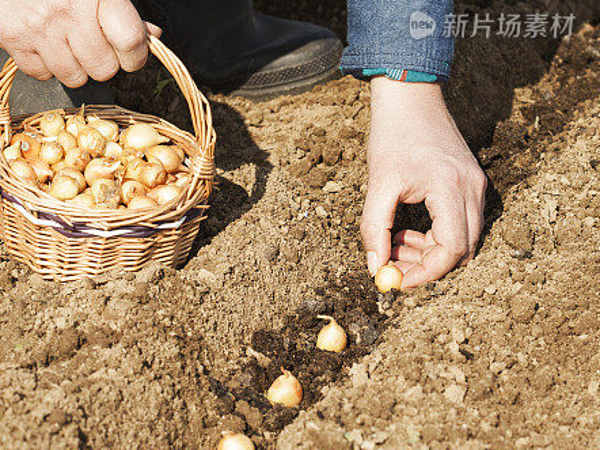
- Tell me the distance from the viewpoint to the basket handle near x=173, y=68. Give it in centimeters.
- ~120 cm
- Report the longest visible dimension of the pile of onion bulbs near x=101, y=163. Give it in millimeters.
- ~155 mm
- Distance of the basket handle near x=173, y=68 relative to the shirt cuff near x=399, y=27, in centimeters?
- ~20 cm
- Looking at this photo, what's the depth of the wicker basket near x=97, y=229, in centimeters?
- ~116 cm
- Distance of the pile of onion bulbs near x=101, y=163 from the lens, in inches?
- ~49 in
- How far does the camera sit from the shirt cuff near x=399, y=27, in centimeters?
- ~125 cm
